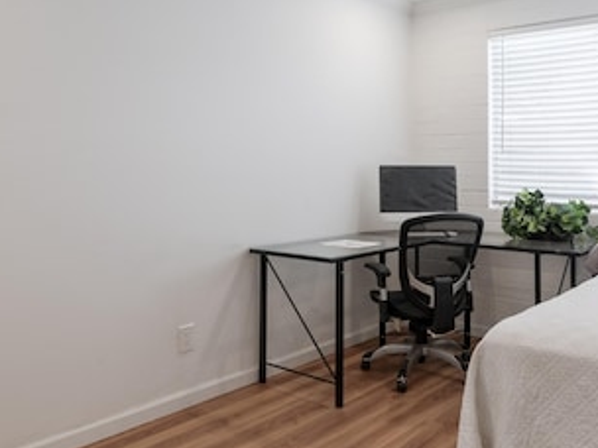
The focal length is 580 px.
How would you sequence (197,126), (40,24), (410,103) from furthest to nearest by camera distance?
(410,103)
(197,126)
(40,24)

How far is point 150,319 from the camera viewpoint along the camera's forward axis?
10.4ft

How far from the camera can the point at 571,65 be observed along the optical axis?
3.75 metres

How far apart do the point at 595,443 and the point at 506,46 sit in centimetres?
324

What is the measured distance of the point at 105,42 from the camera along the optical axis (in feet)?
9.52

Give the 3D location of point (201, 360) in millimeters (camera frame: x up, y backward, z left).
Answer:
(-727, -3406, 494)

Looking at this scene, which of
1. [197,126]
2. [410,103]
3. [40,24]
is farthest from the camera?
[410,103]

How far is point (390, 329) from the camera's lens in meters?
4.54

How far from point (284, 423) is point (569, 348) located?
1705 mm

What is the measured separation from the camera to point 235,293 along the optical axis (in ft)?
11.6

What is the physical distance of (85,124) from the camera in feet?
9.43

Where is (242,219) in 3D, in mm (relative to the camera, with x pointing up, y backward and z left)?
(41, -3556, 305)

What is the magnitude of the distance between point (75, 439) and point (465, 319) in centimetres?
245

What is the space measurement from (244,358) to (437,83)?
2.53m

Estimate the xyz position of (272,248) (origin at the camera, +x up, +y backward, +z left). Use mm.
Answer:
(-133, -3512, 131)

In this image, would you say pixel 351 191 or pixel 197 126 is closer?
pixel 197 126

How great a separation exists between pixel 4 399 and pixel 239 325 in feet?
3.93

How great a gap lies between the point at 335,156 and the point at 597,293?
216 centimetres

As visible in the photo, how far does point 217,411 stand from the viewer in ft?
10.7

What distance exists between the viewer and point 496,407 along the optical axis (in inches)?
73.9

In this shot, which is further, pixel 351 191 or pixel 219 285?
pixel 351 191

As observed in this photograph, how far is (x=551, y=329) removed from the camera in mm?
1871
